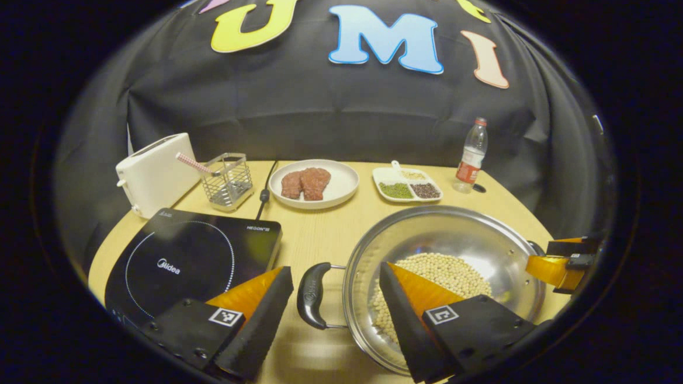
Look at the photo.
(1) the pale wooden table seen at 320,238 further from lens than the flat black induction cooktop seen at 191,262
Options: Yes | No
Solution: Yes
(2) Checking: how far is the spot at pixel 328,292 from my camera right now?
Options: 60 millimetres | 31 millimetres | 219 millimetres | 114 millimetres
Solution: 219 millimetres
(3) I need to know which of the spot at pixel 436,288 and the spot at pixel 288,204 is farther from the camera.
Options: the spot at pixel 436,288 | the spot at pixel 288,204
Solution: the spot at pixel 288,204
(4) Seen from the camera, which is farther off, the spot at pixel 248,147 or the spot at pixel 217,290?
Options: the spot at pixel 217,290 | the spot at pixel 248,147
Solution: the spot at pixel 248,147
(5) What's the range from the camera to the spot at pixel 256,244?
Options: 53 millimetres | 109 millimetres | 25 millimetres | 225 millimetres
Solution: 225 millimetres
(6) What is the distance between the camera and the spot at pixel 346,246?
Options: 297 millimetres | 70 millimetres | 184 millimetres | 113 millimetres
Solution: 297 millimetres
